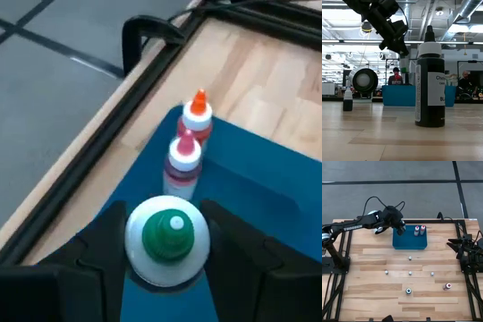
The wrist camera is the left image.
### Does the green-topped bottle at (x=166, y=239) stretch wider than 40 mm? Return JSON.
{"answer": false}

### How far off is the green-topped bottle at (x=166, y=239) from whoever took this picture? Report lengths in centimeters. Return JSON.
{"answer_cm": 7.8}

